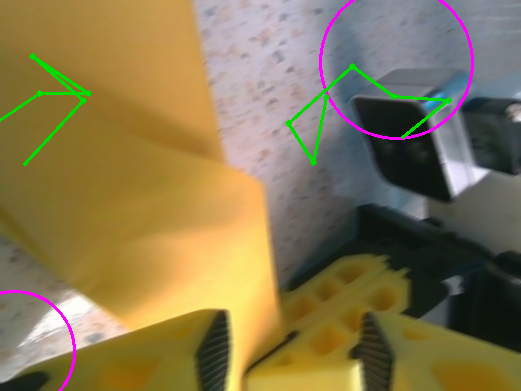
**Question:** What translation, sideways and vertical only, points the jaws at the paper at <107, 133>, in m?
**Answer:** left: 0.043 m and up: 0.038 m

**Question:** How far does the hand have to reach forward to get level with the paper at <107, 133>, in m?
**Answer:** 0.020 m

